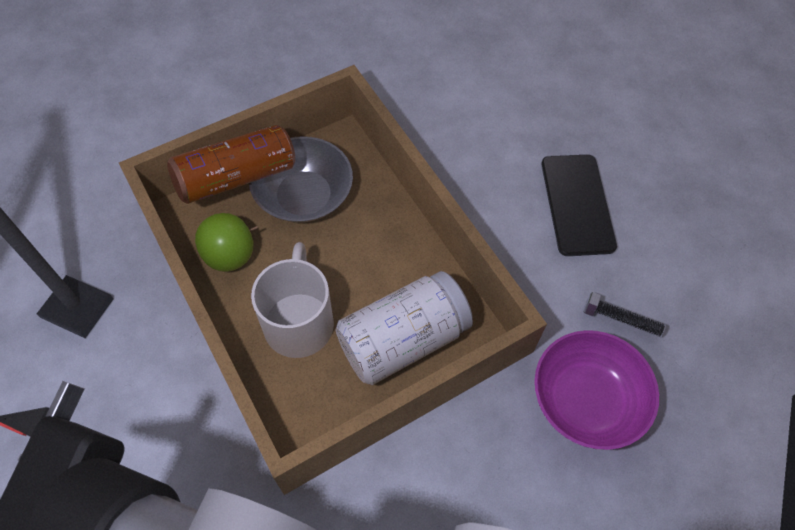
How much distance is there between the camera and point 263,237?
2.755 feet

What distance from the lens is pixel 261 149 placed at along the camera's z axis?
0.796 m

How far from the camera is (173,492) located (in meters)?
0.406

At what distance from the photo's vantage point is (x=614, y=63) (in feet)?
3.230

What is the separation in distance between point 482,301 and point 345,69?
328 mm

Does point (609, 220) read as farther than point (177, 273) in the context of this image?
Yes

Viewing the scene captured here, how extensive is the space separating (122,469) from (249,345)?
14.68 inches

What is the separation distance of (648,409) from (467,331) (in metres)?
0.201

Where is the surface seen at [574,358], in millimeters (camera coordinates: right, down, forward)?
(189, 99, 764)

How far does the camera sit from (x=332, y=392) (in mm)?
750

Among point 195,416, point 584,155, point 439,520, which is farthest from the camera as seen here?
point 584,155

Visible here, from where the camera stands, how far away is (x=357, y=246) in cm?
83.5

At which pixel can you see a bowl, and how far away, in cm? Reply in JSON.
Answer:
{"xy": [306, 183], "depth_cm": 87.2}

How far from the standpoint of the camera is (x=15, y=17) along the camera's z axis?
39.79 inches

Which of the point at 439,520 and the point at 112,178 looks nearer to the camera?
the point at 439,520

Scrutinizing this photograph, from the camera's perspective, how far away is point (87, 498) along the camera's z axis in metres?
0.376

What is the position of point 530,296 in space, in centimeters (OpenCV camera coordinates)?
(15.1, 3.5, 81.1)

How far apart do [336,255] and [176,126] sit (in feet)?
0.940
